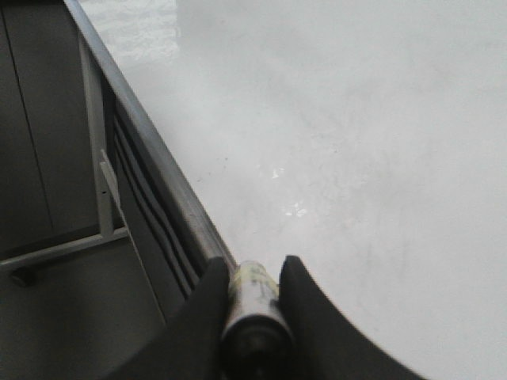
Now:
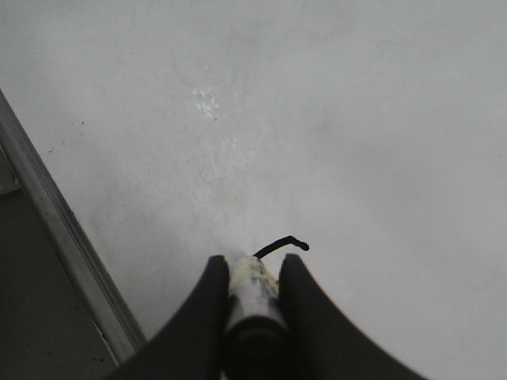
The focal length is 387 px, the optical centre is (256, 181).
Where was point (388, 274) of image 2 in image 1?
[492, 270]
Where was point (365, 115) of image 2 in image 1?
[465, 144]
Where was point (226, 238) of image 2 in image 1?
[344, 243]
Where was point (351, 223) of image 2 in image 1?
[456, 229]
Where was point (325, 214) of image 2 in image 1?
[433, 223]
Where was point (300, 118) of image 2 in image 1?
[408, 148]
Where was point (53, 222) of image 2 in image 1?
[199, 232]
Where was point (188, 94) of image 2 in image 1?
[312, 135]
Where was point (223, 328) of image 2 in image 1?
on the gripper
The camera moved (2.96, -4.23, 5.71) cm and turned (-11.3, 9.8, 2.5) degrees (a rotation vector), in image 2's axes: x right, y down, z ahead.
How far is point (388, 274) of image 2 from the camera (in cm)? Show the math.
Match in image 1: (492, 270)
Lens distortion: small
Without the rotation = (492, 270) rotated by (11.3, -9.8, -2.5) degrees = (407, 180)
Parallax in y = 180 - 274 = -94 px
Pixels from centre = 180 - 181 = -1 px
Depth = (focal length * move down - pixels from centre * move ahead) / parallax = (387 * (-4.23) - (-1) * 5.71) / (-94) = (-1637.01 - (-5.71)) / (-94) = -1631.3 / (-94) = 17.4 cm
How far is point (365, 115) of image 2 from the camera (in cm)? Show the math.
Match in image 1: (465, 144)
Lens distortion: small
Without the rotation = (465, 144) rotated by (11.3, -9.8, -2.5) degrees = (389, 63)
Parallax in y = 63 - 115 = -52 px
Pixels from centre = 63 - 181 = -118 px
Depth = (focal length * move down - pixels from centre * move ahead) / parallax = (387 * (-4.23) - (-118) * 5.71) / (-52) = (-1637.01 - (-673.78)) / (-52) = -963.23 / (-52) = 18.5 cm
